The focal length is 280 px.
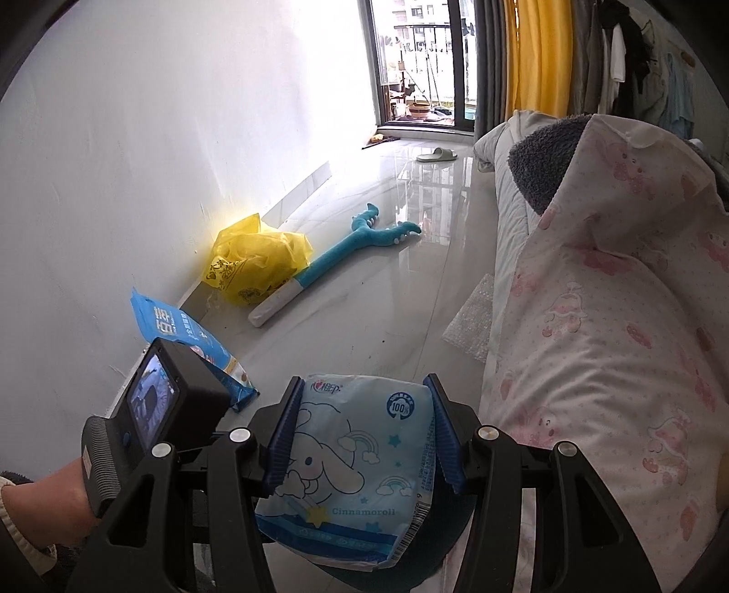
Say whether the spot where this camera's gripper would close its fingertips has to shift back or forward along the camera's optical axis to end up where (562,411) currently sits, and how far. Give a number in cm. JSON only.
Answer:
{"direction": "forward", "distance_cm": 2.8}

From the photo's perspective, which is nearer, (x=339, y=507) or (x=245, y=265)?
(x=339, y=507)

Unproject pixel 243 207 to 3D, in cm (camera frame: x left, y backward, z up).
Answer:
(43.8, -91.1, 36.5)

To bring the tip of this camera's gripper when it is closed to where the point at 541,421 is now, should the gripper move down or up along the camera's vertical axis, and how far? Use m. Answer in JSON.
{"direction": "down", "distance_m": 0.053}

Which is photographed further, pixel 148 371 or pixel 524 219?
pixel 524 219

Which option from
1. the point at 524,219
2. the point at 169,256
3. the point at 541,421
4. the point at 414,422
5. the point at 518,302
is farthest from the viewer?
the point at 169,256

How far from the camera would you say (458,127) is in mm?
1715

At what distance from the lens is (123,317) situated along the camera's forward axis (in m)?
0.558

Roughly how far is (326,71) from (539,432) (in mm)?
1657

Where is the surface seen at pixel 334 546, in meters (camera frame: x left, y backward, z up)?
(0.010, -0.069, -0.081)

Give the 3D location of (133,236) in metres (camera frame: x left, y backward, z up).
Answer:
(0.615, -0.541, 0.190)

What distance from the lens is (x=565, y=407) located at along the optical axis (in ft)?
0.515

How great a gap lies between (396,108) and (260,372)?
2506mm

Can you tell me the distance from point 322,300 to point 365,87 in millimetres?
1692

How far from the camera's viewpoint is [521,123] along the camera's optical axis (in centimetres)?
61.5

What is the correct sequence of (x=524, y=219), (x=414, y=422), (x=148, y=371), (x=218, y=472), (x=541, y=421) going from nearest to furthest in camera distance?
1. (x=218, y=472)
2. (x=414, y=422)
3. (x=148, y=371)
4. (x=541, y=421)
5. (x=524, y=219)

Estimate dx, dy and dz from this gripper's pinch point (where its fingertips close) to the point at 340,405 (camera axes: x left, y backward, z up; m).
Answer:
(0.010, 0.028, 0.000)

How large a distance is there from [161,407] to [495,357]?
38.7 cm

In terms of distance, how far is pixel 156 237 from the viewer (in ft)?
2.016

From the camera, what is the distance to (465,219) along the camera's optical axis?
1.014 meters

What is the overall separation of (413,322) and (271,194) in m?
0.775

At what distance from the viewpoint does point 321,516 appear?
0.075 meters

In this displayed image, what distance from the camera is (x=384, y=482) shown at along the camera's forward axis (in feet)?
0.274

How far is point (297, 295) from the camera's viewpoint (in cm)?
84.6

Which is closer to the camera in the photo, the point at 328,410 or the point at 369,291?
the point at 328,410

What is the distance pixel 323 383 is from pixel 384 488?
0.159 feet

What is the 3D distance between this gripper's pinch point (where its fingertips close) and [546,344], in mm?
185
